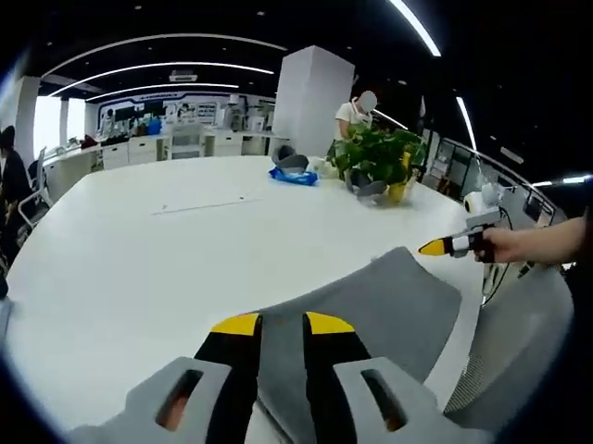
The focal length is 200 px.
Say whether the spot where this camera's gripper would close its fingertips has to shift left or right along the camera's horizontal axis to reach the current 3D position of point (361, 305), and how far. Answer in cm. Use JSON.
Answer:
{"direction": "right", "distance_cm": 9.8}

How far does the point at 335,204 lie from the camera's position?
0.566 m

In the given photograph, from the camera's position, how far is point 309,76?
256.6 cm

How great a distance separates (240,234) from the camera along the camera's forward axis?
1.164 ft

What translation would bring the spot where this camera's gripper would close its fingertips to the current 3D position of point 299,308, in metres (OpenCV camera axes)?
(0.015, 0.045, 0.087)

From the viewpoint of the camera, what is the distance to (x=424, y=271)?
0.992 feet

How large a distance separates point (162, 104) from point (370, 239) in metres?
6.242

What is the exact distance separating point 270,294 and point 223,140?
2671 millimetres

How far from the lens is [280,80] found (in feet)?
10.548

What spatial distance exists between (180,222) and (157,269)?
14.1 cm

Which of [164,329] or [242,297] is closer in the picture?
[164,329]

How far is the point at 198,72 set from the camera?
160.06 inches

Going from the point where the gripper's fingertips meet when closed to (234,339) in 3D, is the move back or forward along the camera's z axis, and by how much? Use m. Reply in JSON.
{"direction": "back", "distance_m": 0.050}

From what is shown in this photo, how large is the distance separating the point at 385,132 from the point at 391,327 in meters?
0.709

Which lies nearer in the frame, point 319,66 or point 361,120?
point 361,120

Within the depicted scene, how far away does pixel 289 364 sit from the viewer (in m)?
0.150

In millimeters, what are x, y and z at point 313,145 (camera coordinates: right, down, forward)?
(427, -1385, 3205)

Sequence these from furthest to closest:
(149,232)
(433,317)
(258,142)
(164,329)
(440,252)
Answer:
1. (258,142)
2. (149,232)
3. (440,252)
4. (433,317)
5. (164,329)

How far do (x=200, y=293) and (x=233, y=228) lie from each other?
17.0cm

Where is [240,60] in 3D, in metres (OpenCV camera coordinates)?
(-1.204, -4.082, 3.464)

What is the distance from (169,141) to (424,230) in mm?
2832

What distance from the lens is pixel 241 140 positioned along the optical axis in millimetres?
2552

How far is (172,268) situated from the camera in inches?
9.71

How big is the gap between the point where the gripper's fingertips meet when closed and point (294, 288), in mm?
141

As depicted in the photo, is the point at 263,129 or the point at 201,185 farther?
the point at 263,129

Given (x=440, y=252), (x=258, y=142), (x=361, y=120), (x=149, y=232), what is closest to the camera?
(x=440, y=252)

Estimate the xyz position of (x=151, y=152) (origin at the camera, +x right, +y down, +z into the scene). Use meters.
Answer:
(-1.737, -0.923, 1.903)
